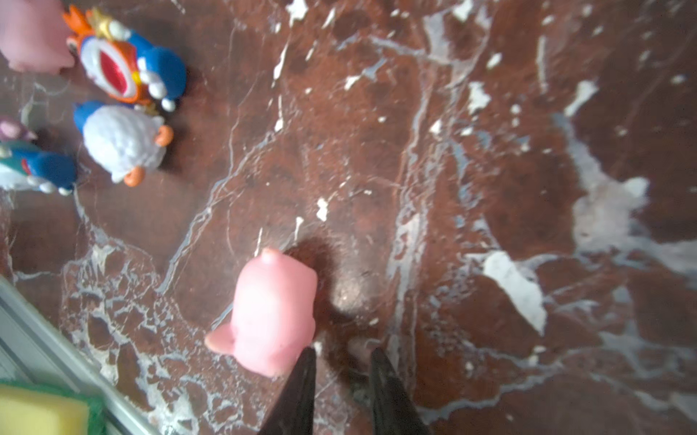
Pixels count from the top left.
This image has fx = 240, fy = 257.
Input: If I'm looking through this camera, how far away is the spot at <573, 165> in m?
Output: 0.076 metres
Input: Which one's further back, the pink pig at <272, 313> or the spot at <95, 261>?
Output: The spot at <95, 261>
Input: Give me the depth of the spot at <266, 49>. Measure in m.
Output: 0.110 metres
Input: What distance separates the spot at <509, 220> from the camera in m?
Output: 0.082 metres
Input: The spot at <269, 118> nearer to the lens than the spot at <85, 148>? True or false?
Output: True
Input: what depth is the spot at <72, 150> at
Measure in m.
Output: 0.160 metres
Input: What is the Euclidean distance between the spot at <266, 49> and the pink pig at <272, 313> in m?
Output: 0.106 metres
